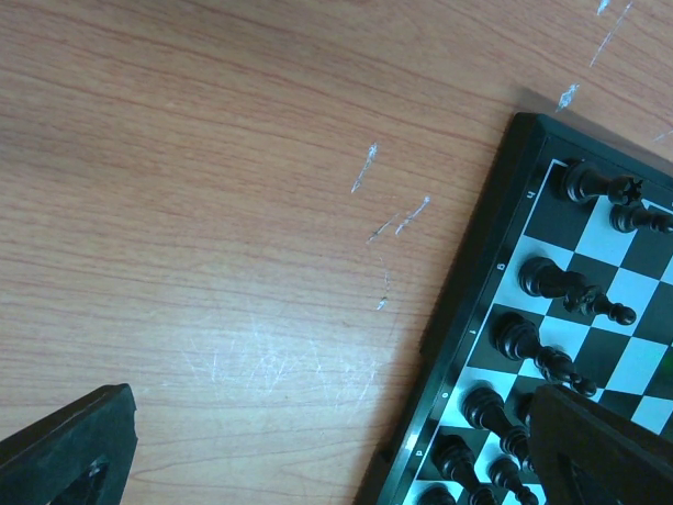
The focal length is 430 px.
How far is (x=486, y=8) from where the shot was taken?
0.164m

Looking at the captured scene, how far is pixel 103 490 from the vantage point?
0.264 ft

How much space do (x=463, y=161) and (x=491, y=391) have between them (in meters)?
0.105

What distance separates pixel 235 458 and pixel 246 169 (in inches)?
4.99

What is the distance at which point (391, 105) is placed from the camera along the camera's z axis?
0.164 m

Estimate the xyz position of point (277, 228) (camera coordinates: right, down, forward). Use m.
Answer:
(-0.023, -0.009, 0.164)

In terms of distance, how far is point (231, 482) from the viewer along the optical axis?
0.192m

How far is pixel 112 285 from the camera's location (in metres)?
0.151

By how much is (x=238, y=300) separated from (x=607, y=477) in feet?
0.424

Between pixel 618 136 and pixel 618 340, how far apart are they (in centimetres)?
10.2

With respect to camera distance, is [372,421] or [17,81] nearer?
[17,81]

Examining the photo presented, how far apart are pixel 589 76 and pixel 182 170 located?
0.175 metres

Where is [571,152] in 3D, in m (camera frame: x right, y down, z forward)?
(0.096, -0.041, 0.175)

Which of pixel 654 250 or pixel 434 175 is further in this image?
pixel 654 250

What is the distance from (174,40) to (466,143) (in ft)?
0.381

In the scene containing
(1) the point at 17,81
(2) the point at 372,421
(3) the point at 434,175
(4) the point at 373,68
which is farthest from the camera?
(2) the point at 372,421

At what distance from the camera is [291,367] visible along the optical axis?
0.603 ft

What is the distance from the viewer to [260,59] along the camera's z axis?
0.477 feet

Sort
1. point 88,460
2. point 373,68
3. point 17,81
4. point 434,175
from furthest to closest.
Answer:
point 434,175 → point 373,68 → point 17,81 → point 88,460

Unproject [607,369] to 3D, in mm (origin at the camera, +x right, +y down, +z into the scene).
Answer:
(141, 61, 223)

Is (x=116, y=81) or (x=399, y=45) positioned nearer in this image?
(x=116, y=81)

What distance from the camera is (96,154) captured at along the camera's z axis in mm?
138

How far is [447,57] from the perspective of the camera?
165mm
